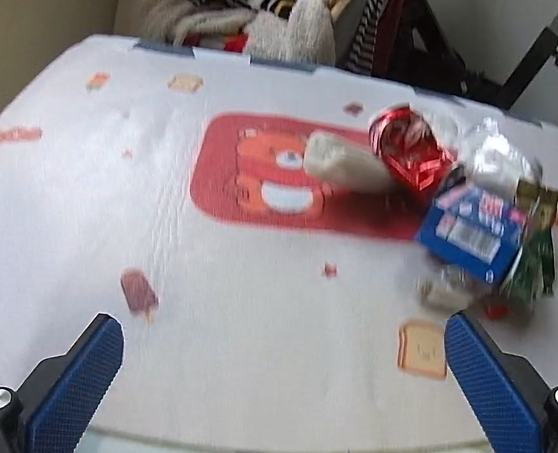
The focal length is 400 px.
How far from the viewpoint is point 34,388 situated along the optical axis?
73 mm

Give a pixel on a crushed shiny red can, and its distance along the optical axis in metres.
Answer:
(407, 153), 0.372 metres

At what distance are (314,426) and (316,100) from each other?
40.3cm

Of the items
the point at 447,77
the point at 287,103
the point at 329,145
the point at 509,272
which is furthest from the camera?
the point at 447,77

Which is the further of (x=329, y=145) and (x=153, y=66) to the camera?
(x=153, y=66)

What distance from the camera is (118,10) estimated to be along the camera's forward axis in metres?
0.855

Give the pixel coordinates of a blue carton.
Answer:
[468,233]

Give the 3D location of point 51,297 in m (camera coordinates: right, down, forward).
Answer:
(-0.157, 0.051, 0.242)

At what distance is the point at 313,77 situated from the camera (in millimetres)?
558

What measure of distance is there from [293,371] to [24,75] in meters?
1.016

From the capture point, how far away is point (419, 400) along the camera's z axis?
0.233 meters

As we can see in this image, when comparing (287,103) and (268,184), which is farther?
(287,103)

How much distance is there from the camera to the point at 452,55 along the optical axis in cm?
88.6

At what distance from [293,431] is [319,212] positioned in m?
0.192

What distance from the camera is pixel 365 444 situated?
0.210 metres

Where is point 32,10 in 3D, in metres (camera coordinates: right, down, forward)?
(-0.613, -0.523, 0.737)

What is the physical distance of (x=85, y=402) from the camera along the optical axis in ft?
0.284

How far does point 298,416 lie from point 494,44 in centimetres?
138.7

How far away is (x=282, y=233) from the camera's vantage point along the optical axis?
0.324 metres
